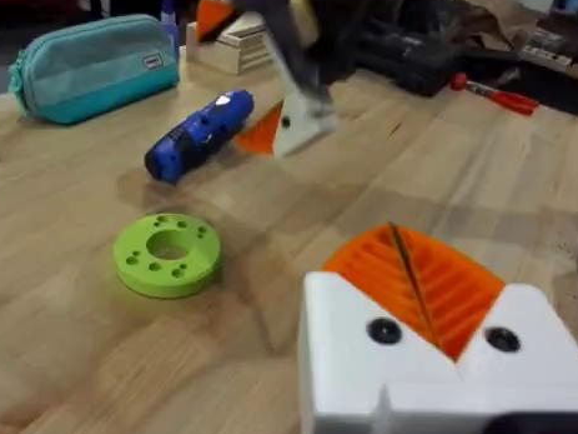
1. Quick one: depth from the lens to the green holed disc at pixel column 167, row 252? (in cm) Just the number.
39.7
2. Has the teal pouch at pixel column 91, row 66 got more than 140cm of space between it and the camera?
no
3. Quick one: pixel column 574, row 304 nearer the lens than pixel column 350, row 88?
yes
